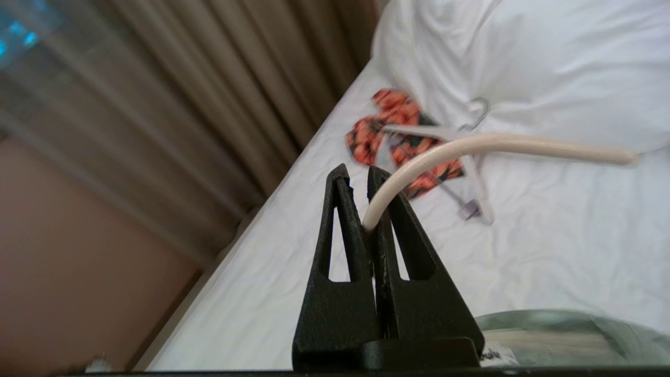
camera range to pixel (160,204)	63 inches
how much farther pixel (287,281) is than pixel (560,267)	9 inches
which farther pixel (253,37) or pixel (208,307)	pixel (253,37)
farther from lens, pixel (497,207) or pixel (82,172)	pixel (82,172)
